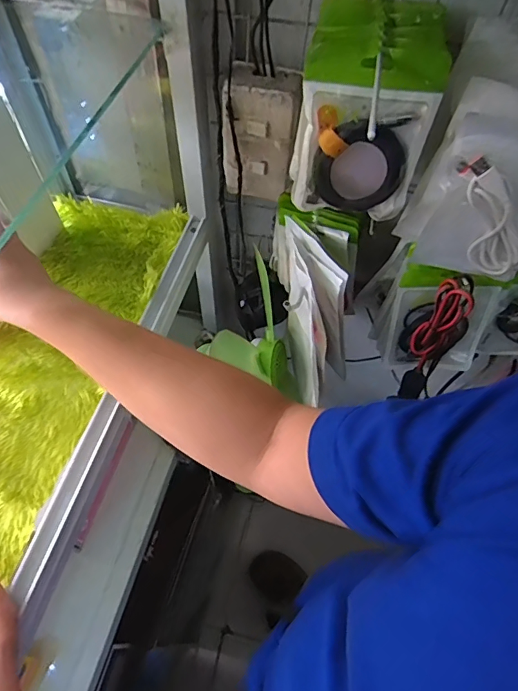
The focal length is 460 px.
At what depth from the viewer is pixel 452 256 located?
43.3 centimetres

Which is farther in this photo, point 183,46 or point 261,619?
point 261,619

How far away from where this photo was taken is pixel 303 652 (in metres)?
0.39

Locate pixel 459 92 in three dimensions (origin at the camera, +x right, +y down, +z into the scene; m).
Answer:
(0.163, -0.206, 0.373)

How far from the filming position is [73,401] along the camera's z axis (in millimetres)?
499

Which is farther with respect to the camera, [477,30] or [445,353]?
[445,353]

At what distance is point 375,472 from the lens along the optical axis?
0.28m

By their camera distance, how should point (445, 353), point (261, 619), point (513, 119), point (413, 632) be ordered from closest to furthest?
1. point (413, 632)
2. point (513, 119)
3. point (445, 353)
4. point (261, 619)

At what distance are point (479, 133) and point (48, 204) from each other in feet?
1.67

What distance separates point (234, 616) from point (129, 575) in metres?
0.79

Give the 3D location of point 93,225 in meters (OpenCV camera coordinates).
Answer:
(-0.224, -0.163, 0.623)

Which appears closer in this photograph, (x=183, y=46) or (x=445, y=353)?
(x=183, y=46)

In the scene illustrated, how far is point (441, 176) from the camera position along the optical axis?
38.1 centimetres

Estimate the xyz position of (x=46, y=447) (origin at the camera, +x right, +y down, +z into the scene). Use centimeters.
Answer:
(-21.8, 10.5, 47.2)

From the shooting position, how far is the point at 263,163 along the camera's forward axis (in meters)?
0.50

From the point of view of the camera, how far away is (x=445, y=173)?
0.37 metres

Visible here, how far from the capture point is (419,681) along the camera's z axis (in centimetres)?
21.1

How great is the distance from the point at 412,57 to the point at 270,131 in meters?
0.17

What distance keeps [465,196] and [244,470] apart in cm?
29.3

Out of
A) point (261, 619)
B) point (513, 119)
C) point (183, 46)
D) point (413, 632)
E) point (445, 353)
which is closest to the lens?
point (413, 632)

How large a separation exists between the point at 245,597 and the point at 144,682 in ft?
1.06

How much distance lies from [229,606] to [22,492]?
1072 millimetres

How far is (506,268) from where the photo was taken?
1.361ft
